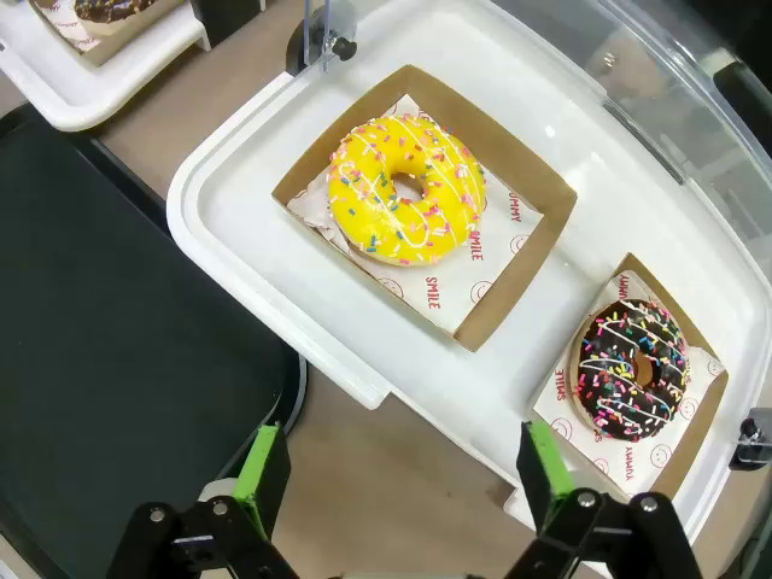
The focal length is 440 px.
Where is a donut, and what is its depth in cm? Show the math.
Position in the image: (398, 229)
Opposite edges: (363, 126), (447, 252)
Size in the image = sqrt((447 - 363)^2 + (252 - 126)^2) = 151 px
Physical size ≈ 8.7 cm
Depth = focal length * physical size / size in the image = 440 * 8.7 / 151 = 25.4 cm
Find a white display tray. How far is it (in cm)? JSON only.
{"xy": [296, 284], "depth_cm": 24.8}
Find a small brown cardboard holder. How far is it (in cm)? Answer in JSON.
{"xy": [497, 150], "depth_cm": 26.4}
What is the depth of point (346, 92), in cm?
27.9
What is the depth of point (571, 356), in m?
0.25
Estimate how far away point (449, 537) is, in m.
0.24
